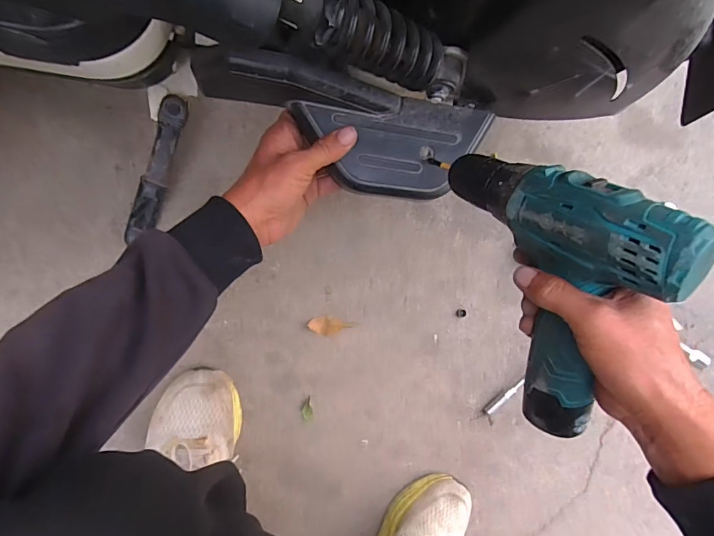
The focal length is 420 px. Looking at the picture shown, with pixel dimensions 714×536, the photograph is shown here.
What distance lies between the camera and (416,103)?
390 mm

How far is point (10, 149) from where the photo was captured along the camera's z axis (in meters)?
0.50

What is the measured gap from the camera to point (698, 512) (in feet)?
0.81

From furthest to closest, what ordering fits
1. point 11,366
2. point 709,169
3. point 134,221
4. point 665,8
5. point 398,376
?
point 709,169
point 398,376
point 134,221
point 665,8
point 11,366

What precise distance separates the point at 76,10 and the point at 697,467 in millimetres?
454

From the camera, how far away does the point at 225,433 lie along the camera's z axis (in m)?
0.51

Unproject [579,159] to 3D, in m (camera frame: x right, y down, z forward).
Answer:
(0.333, -0.163, 0.632)

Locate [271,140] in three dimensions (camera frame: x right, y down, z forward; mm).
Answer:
(-76, -114, 378)

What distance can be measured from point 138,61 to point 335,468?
1.732 ft

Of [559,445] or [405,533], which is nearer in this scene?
[405,533]

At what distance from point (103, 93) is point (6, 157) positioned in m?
0.13

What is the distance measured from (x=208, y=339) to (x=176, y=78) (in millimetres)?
310

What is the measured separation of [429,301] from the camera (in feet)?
1.98

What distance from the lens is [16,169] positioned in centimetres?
50.1

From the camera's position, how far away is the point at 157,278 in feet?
0.99

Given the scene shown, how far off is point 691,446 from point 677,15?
0.926ft

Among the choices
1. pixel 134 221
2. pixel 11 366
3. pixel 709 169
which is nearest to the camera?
pixel 11 366

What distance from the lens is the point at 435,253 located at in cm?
60.5

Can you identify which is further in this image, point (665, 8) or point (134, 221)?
point (134, 221)

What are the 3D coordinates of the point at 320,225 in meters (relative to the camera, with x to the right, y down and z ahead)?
(-0.050, -0.058, 0.574)

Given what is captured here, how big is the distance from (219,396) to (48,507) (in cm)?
33.5

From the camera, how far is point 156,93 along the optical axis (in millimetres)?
437

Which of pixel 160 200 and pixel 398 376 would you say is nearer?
pixel 160 200
